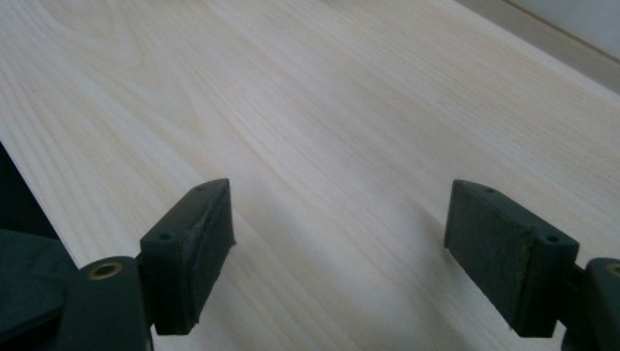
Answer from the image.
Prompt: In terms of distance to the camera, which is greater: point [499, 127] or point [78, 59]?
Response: Of point [499, 127] and point [78, 59], the more distant from the viewpoint is point [78, 59].

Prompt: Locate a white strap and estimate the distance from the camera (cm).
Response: This photo doesn't show any white strap.

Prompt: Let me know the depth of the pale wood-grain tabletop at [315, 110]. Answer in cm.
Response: From the lens, the pale wood-grain tabletop at [315, 110] is about 13.7 centimetres away.

